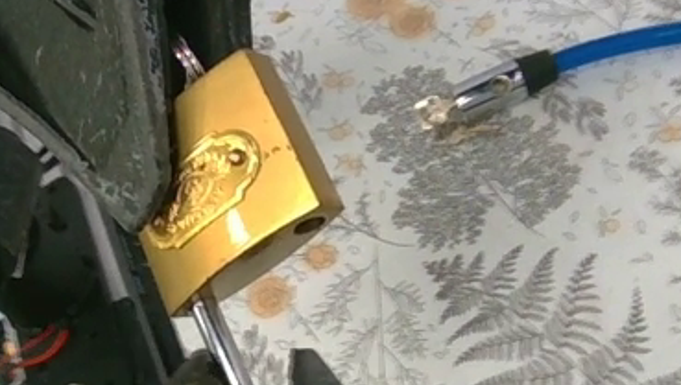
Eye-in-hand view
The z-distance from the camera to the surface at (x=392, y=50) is 55.9 cm.
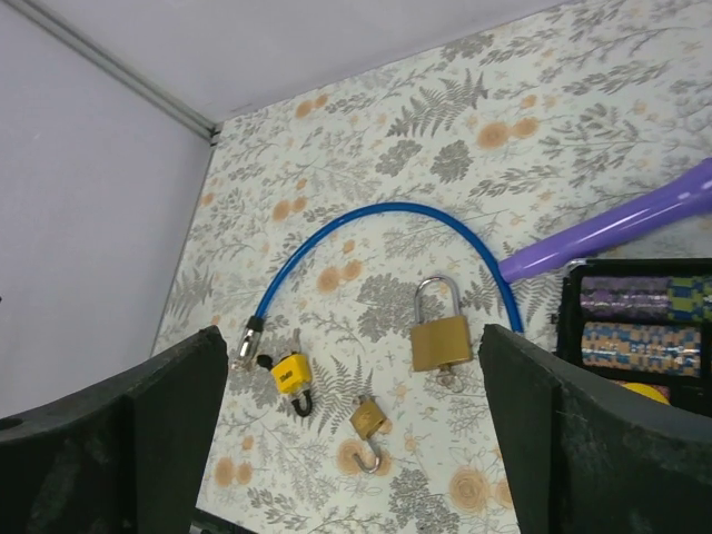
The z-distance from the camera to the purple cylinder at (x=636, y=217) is 44.0 cm.
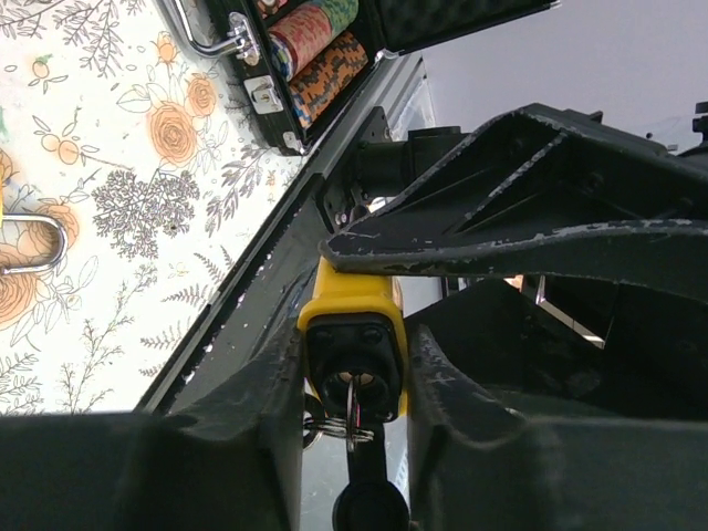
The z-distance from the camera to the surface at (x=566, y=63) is 70.3 cm.
